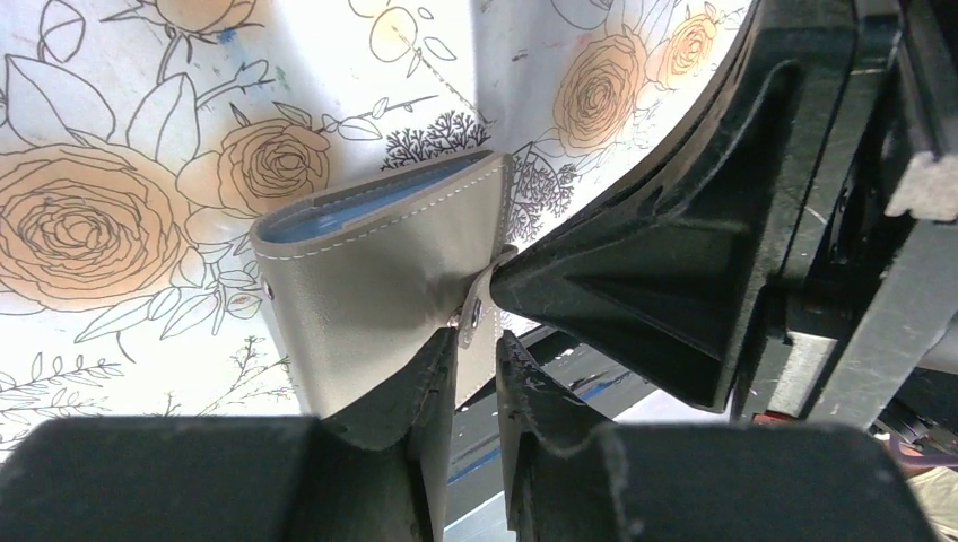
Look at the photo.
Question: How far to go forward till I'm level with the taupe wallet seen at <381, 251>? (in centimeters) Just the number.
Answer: 0.7

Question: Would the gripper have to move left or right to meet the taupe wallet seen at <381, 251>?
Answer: left

